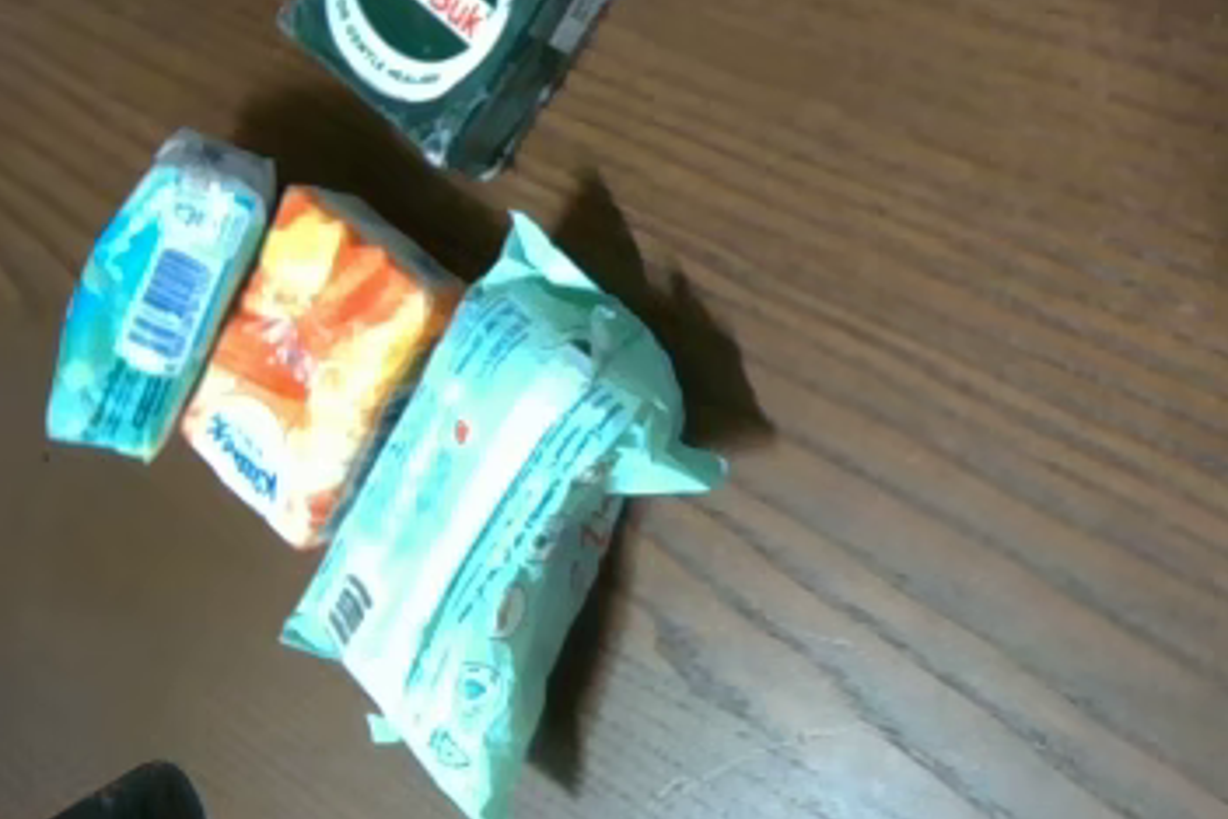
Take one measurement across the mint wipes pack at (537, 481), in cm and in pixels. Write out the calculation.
True size ≈ 11.5 cm
Opposite edges: (384, 741), (635, 316)
Apparent size = sqrt((635 - 384)^2 + (741 - 316)^2) = 494 px
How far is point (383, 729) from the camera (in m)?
0.26
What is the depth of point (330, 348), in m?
0.26
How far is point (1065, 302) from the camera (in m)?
0.23
